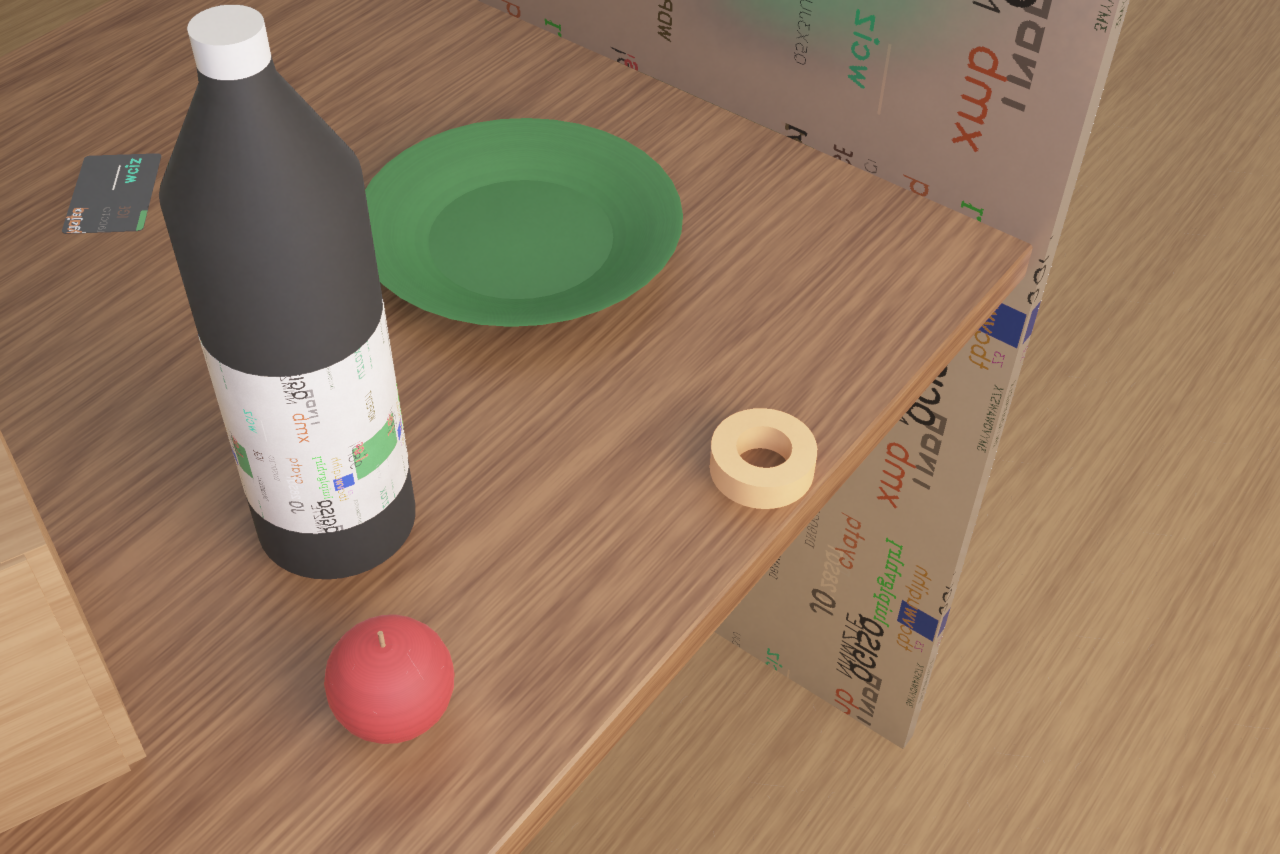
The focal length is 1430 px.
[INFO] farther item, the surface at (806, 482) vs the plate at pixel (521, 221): plate at pixel (521, 221)
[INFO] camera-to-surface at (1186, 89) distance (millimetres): 2247
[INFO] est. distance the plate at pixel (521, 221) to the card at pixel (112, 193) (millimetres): 287
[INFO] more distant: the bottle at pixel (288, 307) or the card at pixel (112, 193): card
